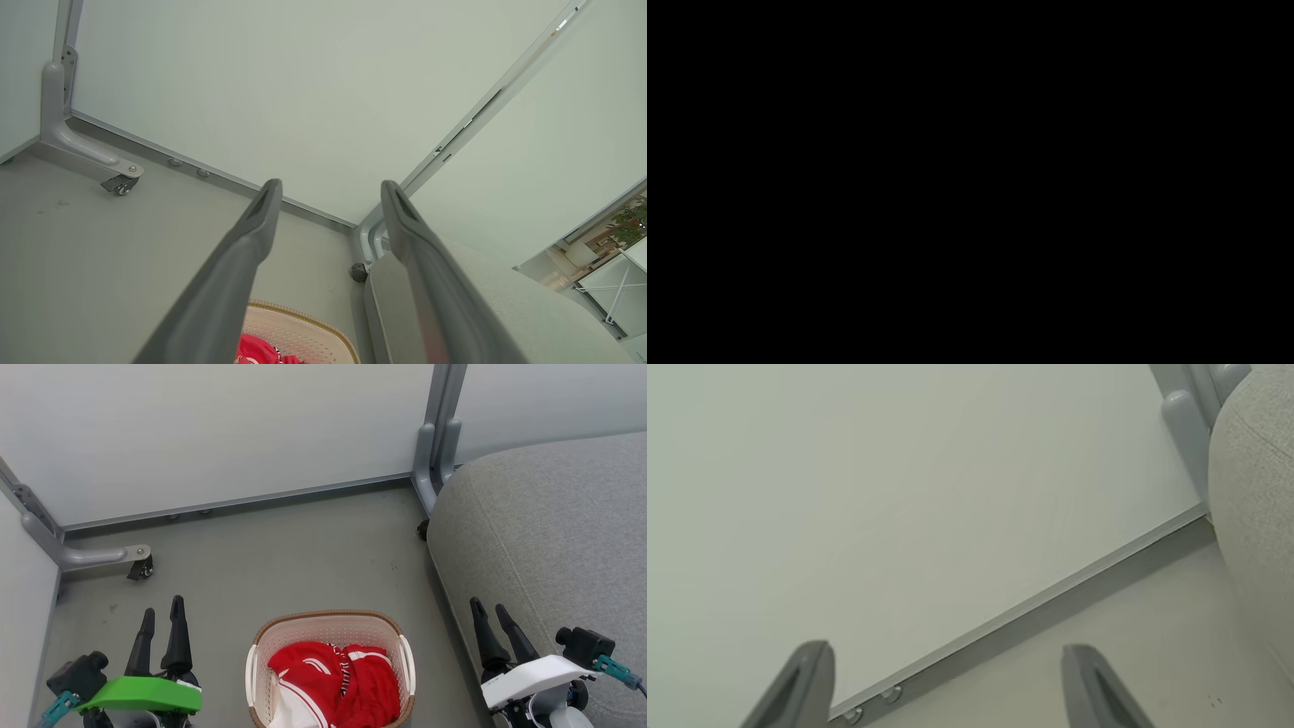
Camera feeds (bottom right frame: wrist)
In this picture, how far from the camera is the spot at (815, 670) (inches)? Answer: 3.9 in
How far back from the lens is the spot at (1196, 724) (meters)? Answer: 0.608 m
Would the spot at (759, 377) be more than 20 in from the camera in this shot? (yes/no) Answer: yes
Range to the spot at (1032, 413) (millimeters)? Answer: 711 mm
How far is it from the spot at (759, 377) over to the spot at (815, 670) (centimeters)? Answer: 64.1 cm
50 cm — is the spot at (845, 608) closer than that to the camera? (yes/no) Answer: no
